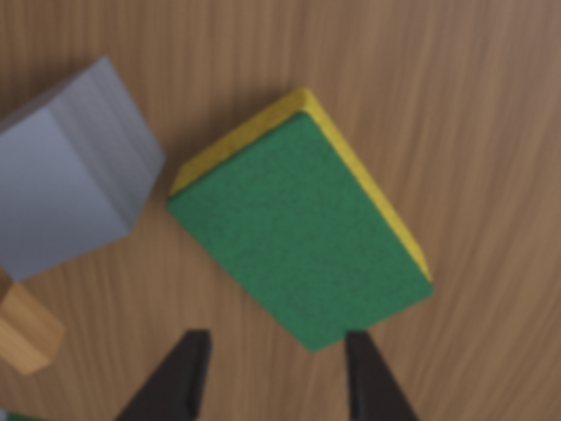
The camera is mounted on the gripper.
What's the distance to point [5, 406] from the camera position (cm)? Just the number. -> 32.8
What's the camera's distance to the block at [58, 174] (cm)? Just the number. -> 15.3
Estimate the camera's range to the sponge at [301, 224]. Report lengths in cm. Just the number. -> 19.0
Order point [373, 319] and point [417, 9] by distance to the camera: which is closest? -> point [417, 9]
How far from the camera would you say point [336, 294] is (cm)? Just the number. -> 20.9
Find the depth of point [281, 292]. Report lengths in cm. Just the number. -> 20.9
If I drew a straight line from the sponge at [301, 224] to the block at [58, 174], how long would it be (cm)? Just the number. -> 9.0
